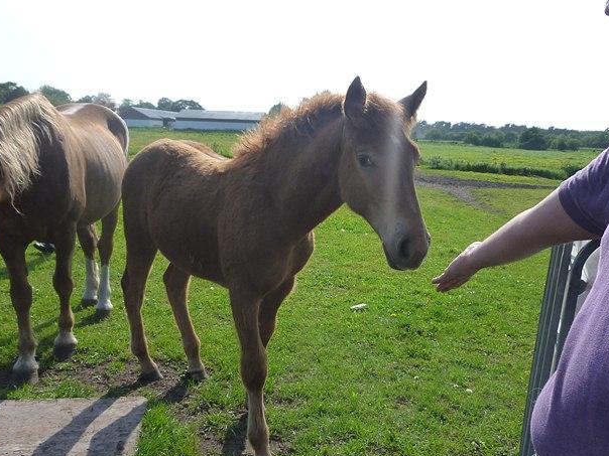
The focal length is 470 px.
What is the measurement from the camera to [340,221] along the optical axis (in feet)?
47.1

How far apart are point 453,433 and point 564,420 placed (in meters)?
2.88

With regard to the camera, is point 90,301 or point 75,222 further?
point 90,301

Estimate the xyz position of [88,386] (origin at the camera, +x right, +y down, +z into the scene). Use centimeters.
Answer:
(-211, 155, 450)

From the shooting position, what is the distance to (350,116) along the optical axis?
2.69 meters

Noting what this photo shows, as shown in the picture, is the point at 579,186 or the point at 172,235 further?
the point at 172,235

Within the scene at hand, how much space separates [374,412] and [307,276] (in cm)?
450

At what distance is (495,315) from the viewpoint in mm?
6963

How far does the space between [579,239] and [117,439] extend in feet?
11.4

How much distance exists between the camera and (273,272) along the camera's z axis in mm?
3234

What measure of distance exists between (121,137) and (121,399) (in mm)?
4975

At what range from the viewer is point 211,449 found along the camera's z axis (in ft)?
12.0

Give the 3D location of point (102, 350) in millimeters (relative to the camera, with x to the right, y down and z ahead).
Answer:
(-2284, 1388, 5217)

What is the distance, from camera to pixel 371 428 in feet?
12.9

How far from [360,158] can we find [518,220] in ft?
3.10

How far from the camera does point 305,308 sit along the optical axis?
6869 millimetres

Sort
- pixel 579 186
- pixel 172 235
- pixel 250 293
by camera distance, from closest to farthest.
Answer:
pixel 579 186 < pixel 250 293 < pixel 172 235

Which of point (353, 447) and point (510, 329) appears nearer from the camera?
point (353, 447)

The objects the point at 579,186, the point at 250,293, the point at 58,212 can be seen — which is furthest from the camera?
the point at 58,212

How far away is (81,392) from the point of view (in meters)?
4.34

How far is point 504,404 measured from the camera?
4.51 m

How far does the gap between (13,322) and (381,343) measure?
463cm

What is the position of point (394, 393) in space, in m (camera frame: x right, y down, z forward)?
(0.88, 1.61, 4.57)
